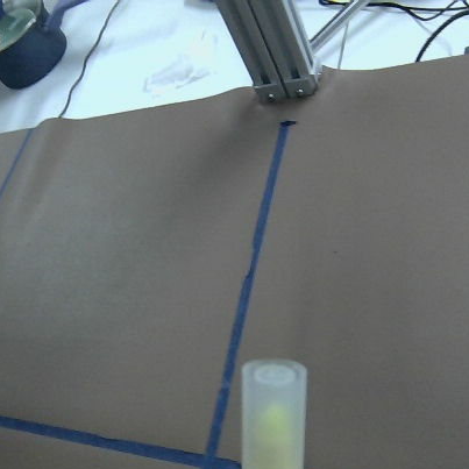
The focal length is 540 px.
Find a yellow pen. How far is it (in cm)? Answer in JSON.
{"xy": [274, 384], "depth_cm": 13.0}
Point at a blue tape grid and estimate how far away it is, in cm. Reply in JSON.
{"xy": [9, 173], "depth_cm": 73.1}
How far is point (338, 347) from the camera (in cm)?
41.1
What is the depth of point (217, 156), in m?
0.574
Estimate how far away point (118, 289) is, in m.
0.540
